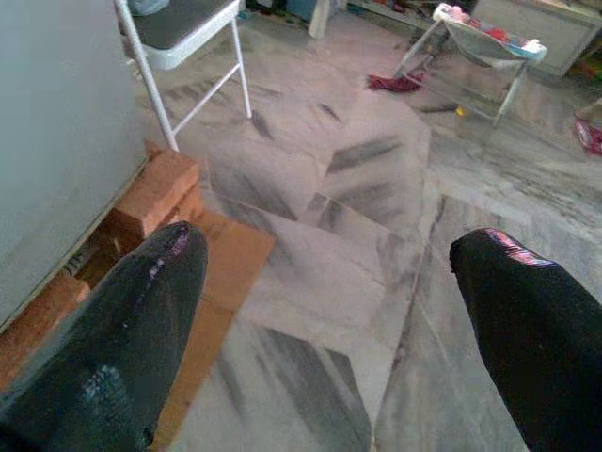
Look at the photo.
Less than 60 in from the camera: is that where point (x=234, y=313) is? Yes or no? yes
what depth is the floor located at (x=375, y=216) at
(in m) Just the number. 1.158
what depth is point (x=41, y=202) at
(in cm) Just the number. 55.1
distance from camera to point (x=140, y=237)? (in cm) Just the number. 81.3
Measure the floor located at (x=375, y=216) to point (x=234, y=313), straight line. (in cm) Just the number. 51.9
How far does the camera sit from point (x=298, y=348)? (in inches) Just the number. 34.3
